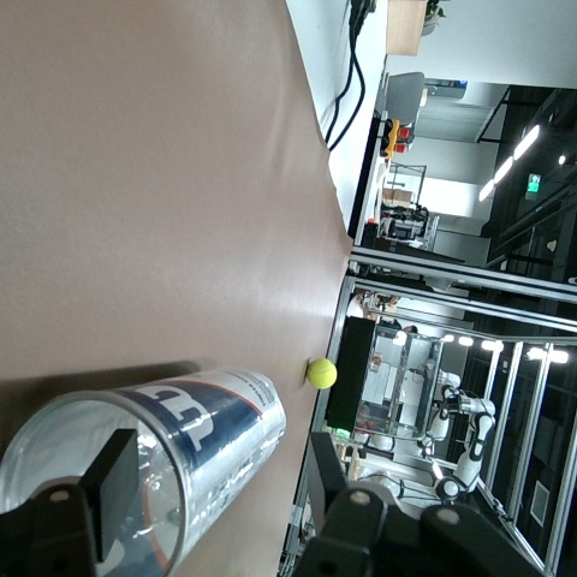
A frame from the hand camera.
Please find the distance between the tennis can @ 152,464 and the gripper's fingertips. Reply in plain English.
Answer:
About 0.053 m.
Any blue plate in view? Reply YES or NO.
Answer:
NO
